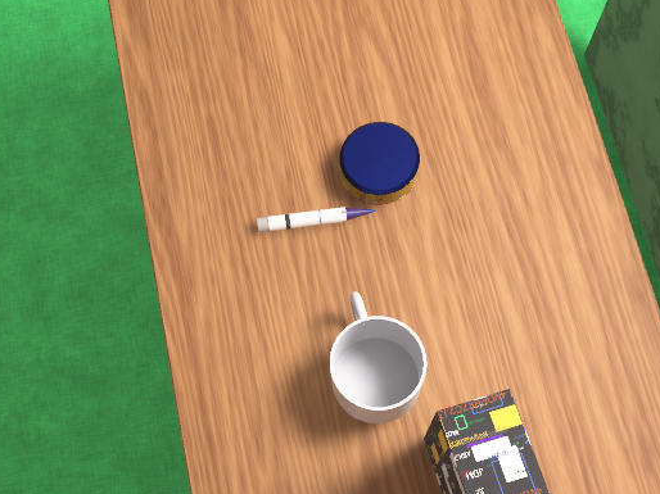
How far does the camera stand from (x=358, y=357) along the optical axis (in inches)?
38.02

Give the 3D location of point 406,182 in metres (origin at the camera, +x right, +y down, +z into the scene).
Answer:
(0.080, -0.067, 0.998)

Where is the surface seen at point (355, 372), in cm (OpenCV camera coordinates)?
(2.6, 12.9, 96.0)

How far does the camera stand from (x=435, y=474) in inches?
36.44

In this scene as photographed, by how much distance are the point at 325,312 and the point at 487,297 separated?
16.9 cm

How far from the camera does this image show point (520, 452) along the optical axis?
77.3 centimetres

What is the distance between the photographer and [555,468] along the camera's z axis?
0.927 metres

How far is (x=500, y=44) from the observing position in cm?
108.7

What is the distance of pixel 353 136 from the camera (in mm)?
1015

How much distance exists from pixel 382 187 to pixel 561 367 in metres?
0.259

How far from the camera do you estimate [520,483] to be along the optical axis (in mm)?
765

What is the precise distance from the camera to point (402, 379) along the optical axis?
3.139 feet

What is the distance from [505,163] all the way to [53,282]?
3.417 feet

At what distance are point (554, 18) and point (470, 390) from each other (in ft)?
1.445

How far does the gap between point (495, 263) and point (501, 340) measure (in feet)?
0.273

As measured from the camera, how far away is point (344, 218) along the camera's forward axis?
1.008 metres

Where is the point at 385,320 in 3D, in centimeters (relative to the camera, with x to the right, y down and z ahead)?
(5.3, 7.0, 90.2)
